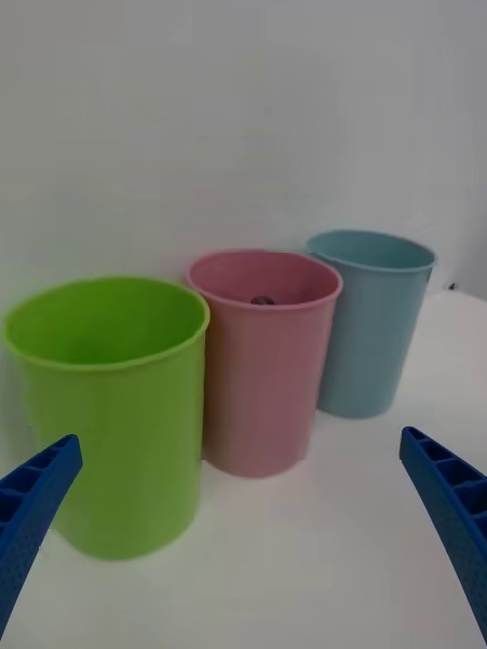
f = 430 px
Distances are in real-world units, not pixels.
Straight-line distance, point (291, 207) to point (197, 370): 300 mm.
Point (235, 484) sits 488 mm from the camera.
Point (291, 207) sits 562 mm from the camera.
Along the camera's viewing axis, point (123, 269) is 446 mm out.
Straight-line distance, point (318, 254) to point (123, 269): 235 mm.
